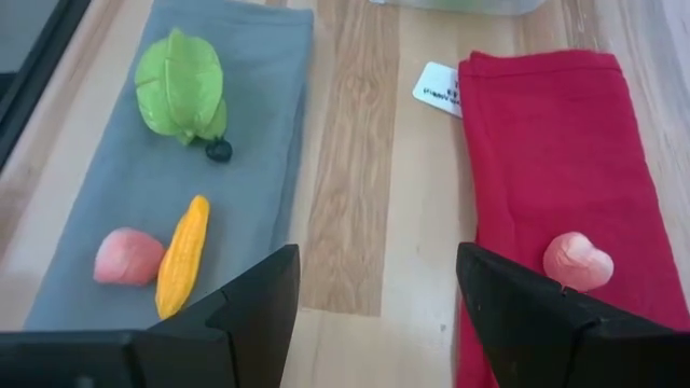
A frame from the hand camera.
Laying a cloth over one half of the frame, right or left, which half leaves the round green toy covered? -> left
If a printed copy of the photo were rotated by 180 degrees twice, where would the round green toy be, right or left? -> left
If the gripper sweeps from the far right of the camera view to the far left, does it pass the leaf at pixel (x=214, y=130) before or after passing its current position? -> after
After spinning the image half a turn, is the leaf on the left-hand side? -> no
